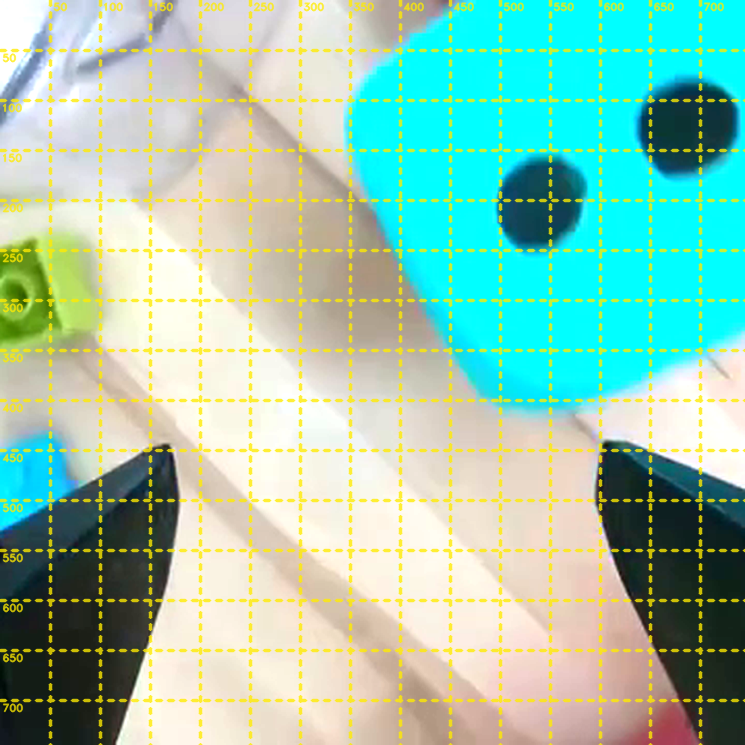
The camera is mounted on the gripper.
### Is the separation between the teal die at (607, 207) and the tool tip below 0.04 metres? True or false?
false

